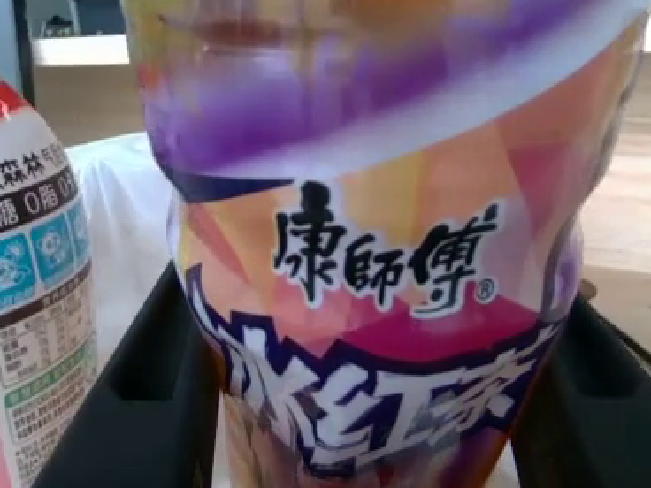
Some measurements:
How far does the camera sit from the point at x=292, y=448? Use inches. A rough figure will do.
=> I'd say 3 in.
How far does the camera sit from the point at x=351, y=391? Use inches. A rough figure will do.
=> I'd say 3 in.
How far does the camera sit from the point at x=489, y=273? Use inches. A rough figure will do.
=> I'd say 3 in.
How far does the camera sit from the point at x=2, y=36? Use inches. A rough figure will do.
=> I'd say 15 in.
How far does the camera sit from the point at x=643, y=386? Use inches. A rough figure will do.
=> I'd say 3 in.
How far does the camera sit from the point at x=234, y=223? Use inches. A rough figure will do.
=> I'd say 3 in.
